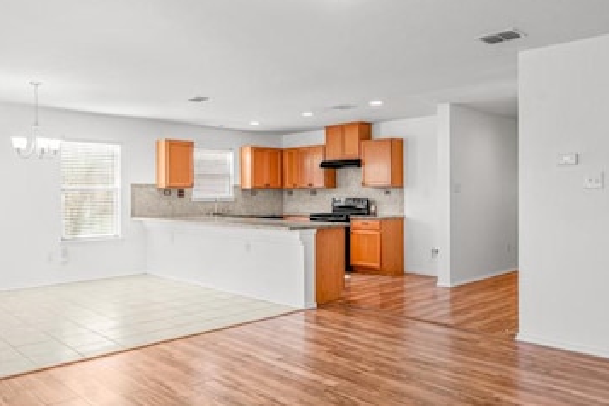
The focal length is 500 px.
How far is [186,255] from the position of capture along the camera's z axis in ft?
23.4

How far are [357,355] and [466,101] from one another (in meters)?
3.96

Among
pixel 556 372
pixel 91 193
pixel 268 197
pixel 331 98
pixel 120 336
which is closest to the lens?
pixel 556 372

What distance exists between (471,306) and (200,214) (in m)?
4.77

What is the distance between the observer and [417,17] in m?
3.41

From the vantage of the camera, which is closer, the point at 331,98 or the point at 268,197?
the point at 331,98

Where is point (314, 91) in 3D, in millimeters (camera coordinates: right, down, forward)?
(101, -1279, 5717)

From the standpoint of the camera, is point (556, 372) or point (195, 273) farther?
point (195, 273)

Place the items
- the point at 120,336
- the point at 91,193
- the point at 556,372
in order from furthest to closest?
1. the point at 91,193
2. the point at 120,336
3. the point at 556,372

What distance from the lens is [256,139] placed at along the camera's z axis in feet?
31.2

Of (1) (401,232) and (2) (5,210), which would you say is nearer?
(2) (5,210)

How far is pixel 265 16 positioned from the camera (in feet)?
10.7

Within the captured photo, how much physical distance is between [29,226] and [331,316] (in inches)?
168

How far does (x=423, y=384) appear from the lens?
3390 millimetres

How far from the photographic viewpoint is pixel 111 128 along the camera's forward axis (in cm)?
736

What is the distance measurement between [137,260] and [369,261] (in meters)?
3.63

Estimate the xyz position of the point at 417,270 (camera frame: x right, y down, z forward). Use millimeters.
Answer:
(1739, 1048, 8072)

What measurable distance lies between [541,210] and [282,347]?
2410mm

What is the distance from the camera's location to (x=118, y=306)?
555 cm

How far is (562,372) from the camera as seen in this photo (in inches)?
144

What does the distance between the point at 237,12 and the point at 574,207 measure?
2991 mm

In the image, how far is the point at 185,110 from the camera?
22.3 feet

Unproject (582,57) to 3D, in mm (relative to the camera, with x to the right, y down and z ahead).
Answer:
(2141, -1137, 4032)
